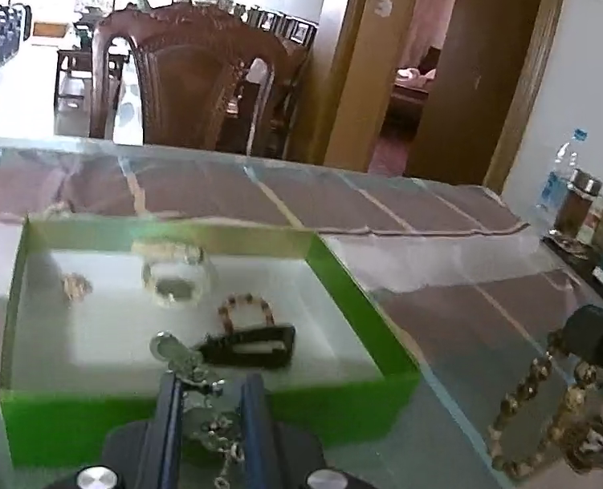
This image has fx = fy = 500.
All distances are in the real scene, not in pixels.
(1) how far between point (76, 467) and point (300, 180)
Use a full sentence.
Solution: The real-world distance between point (76, 467) and point (300, 180) is approximately 62.3 centimetres.
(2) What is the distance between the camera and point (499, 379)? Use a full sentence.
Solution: The z-distance from the camera to point (499, 379) is 48.6 centimetres.
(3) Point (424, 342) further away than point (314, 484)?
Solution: Yes.
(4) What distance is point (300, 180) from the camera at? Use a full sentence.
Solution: Judging by eye, point (300, 180) is 81.7 centimetres from the camera.
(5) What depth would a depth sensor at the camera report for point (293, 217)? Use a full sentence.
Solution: From the viewpoint of this photo, point (293, 217) is 68.7 centimetres away.
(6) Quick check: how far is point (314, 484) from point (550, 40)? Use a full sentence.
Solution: A string stretched from point (314, 484) to point (550, 40) would measure 148.4 centimetres.
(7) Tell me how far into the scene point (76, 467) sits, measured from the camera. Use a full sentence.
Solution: The distance between the camera and point (76, 467) comes out to 26.0 centimetres.
